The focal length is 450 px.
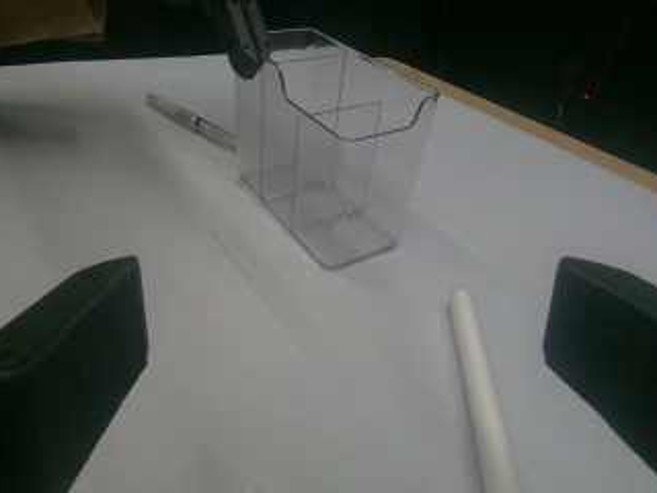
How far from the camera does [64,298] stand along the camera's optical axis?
6.7 centimetres

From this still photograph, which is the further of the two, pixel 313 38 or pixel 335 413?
pixel 313 38

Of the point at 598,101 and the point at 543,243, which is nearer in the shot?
the point at 543,243

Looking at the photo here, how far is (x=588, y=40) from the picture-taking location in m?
1.930

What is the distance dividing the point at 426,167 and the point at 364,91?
0.138 m

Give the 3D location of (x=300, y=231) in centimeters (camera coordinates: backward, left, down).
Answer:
(-27.8, 1.8, -1.0)

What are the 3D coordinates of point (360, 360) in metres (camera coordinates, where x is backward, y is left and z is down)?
(-0.219, -0.015, 0.055)

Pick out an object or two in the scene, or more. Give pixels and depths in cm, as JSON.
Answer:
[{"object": "thin pen", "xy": [191, 118], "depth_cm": 40.5}]

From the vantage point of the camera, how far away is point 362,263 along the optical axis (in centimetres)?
28.0

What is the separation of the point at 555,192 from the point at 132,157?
35.4 centimetres

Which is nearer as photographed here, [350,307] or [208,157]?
[350,307]

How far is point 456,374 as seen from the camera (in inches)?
8.68

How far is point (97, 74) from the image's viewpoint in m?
0.490

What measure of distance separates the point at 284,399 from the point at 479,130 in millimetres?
393

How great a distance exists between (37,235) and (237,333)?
147 mm

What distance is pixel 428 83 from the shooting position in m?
0.665

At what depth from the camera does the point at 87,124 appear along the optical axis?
38.8cm

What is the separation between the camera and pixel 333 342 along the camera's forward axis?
22.6 cm
